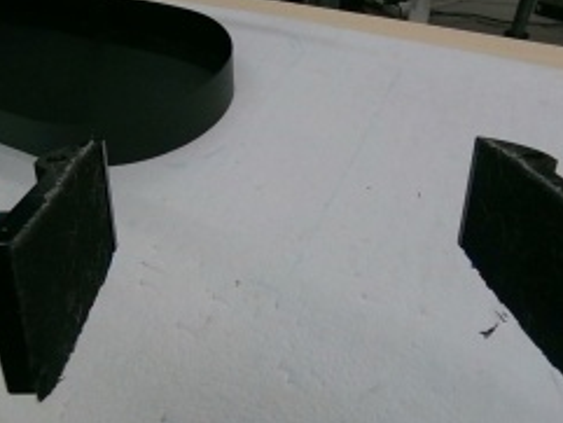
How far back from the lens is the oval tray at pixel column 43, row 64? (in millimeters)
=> 371 mm.
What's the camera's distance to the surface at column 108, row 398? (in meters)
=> 0.187 m.
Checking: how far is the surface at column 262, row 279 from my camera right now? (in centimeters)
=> 22.8 cm.
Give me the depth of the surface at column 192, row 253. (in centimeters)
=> 23.8 cm.
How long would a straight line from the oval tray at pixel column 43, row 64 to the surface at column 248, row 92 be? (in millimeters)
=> 165 mm.
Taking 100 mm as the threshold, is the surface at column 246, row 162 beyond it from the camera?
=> Yes.
